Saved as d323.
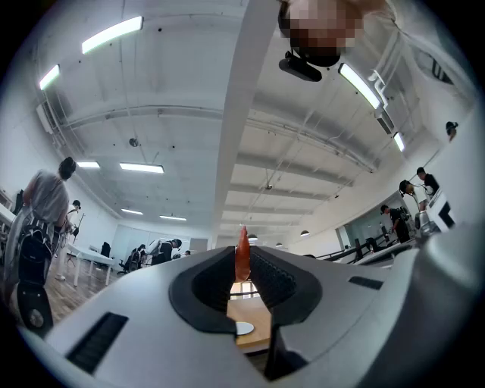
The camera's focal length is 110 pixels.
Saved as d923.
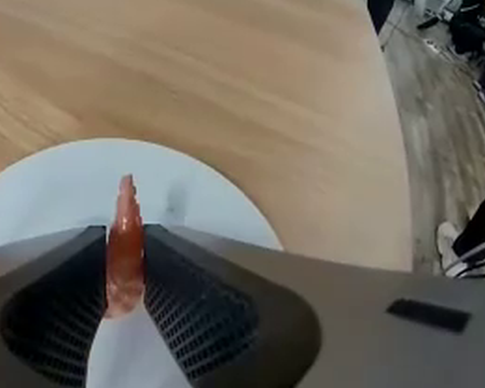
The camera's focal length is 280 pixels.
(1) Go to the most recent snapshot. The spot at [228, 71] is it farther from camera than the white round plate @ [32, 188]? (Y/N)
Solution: Y
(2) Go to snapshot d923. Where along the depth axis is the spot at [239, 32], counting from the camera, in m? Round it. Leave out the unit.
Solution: 0.3
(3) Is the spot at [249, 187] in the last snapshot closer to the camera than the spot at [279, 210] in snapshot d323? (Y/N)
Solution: Y
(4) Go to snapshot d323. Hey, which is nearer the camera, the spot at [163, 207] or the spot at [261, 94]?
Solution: spot at [261, 94]
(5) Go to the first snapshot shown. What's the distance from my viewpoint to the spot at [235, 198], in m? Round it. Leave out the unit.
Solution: 4.8
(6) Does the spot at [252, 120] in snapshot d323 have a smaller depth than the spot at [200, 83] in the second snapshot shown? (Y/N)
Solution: N
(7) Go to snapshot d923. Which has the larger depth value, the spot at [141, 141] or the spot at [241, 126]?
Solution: spot at [241, 126]
